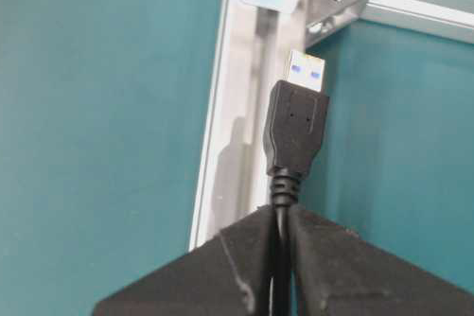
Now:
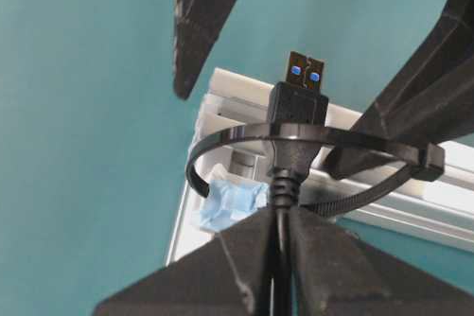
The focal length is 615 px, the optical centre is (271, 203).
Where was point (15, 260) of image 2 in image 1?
[92, 55]
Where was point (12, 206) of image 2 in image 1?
[83, 15]
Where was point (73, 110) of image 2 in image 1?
out of view
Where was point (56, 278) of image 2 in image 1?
[127, 68]
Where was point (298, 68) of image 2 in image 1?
moved
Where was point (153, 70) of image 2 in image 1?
out of view
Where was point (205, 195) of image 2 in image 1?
out of view
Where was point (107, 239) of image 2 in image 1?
[164, 39]
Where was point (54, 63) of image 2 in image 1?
out of view
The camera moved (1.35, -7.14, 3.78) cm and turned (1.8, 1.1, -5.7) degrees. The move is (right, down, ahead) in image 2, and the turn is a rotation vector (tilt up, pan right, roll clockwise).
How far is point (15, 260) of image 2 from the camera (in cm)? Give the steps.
Match in image 1: (92, 55)
Lens distortion: small
Without the rotation = (92, 55) rotated by (-1.8, -1.1, 5.7) degrees = (95, 57)
Shift in y = 57 - 260 = -203 px
Pixels from centre = 57 - 203 = -146 px
Depth = (focal length * move down - pixels from centre * move ahead) / shift = (615 * (-7.14) - (-146) * 3.78) / (-203) = (-4391.1 - (-551.88)) / (-203) = -3839.22 / (-203) = 18.9 cm
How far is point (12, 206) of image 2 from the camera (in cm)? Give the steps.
Match in image 1: (83, 15)
Lens distortion: small
Without the rotation = (83, 15) rotated by (-1.8, -1.1, 5.7) degrees = (91, 17)
Shift in y = 17 - 206 = -189 px
Pixels from centre = 17 - 203 = -186 px
Depth = (focal length * move down - pixels from centre * move ahead) / shift = (615 * (-7.14) - (-186) * 3.78) / (-189) = (-4391.1 - (-703.08)) / (-189) = -3688.02 / (-189) = 19.5 cm
